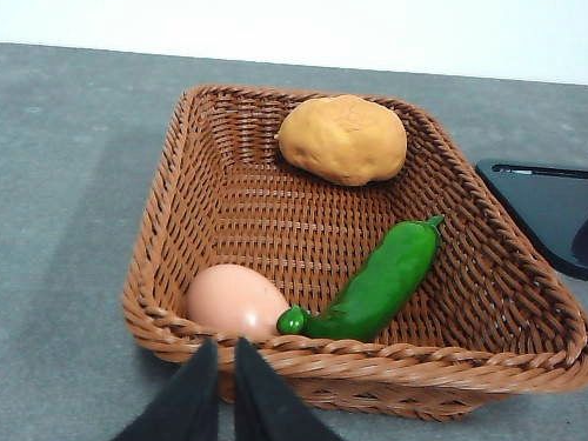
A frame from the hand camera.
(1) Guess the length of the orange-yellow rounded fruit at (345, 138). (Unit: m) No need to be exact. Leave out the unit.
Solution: 0.09
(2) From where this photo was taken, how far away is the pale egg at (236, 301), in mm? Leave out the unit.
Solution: 240
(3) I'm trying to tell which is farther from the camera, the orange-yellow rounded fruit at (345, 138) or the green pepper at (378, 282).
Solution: orange-yellow rounded fruit
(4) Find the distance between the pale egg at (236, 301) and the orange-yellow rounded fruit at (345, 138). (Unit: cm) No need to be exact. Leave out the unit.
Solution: 18
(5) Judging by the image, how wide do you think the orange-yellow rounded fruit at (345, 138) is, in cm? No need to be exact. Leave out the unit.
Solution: 6
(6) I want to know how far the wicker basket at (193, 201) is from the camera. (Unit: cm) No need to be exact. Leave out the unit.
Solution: 32
